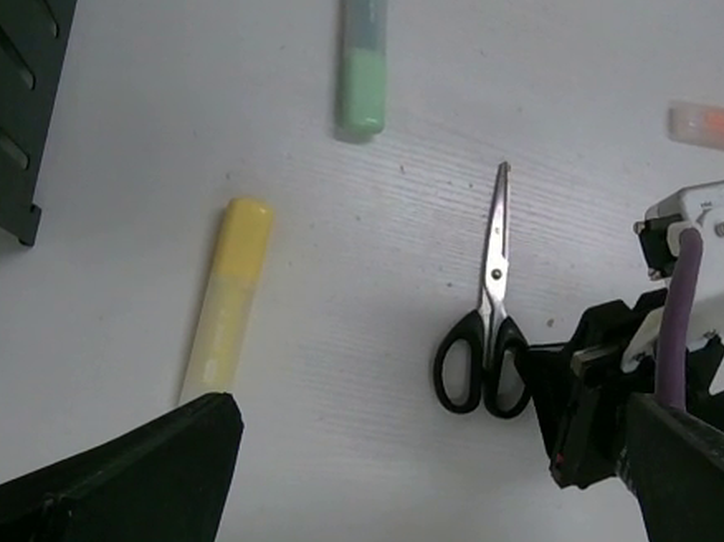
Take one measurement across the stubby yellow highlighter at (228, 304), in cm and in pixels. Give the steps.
True size ~ 2.4 cm
Edges: (203, 298), (250, 309)
Size in the image = sqrt((250 - 203)**2 + (309 - 298)**2) = 48 px
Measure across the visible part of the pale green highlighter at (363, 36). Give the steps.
True size ~ 2.6 cm
Edges: (340, 36), (386, 36)
Size in the image = 386 - 340 = 46 px
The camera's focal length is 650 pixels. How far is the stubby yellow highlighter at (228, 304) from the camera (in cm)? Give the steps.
Depth = focal length * true size / size in the image = 650 * 2.4 / 48 = 32.5 cm
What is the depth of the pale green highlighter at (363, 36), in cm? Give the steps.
Depth = focal length * true size / size in the image = 650 * 2.6 / 46 = 36.7 cm
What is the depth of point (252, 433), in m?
0.345
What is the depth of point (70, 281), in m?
0.318
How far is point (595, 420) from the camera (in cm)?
28.3
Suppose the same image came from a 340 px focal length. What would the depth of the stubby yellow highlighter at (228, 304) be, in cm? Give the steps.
Depth = focal length * true size / size in the image = 340 * 2.4 / 48 = 17.0 cm
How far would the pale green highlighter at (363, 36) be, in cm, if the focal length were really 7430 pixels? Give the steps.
Depth = focal length * true size / size in the image = 7430 * 2.6 / 46 = 420.0 cm
